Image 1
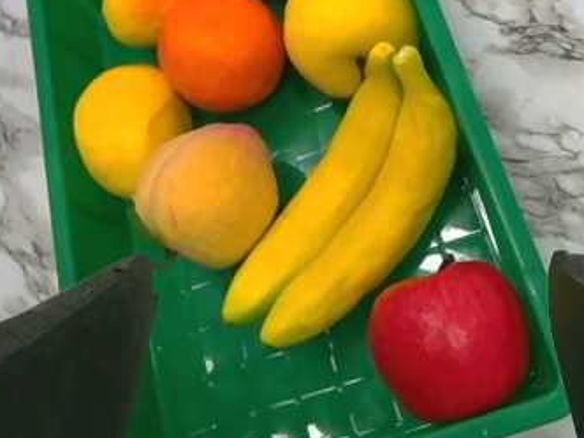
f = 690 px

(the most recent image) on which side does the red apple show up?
right
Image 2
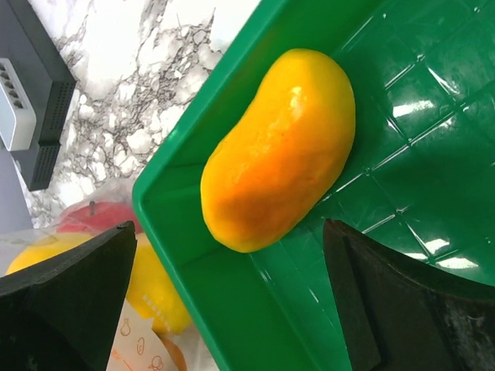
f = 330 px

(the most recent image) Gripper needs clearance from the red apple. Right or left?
right
